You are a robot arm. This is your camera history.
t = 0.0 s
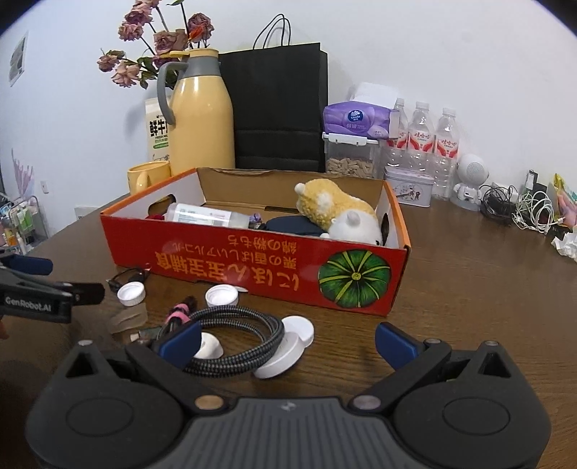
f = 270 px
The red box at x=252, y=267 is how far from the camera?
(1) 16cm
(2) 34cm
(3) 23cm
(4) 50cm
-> (3)
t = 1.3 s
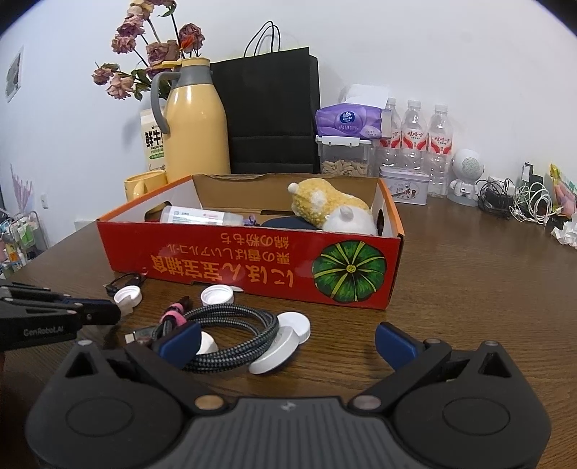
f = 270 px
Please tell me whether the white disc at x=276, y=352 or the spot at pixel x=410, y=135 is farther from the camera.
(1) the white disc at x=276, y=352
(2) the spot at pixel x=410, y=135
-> (2)
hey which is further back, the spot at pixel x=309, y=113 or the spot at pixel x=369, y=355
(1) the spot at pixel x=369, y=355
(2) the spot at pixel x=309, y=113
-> (2)
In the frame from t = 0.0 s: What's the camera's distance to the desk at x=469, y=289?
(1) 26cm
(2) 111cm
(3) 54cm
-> (1)
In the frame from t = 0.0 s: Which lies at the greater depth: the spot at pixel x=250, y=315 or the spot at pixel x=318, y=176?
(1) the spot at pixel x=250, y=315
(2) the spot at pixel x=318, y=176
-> (2)
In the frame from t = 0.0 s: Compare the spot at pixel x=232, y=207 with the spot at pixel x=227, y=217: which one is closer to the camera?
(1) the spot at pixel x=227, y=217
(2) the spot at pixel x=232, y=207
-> (1)
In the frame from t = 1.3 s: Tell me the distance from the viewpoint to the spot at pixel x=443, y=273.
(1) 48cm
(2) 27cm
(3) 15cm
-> (2)
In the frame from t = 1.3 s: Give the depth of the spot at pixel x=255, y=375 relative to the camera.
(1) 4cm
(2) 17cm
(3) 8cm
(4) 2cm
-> (2)
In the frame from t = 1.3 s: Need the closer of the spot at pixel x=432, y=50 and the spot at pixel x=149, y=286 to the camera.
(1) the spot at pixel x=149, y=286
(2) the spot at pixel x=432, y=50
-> (1)
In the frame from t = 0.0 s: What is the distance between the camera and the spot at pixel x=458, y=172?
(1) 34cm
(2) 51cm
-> (2)
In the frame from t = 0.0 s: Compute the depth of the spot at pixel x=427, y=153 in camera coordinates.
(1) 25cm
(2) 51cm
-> (2)
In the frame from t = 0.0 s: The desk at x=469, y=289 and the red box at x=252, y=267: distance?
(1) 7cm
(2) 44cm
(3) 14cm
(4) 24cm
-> (4)
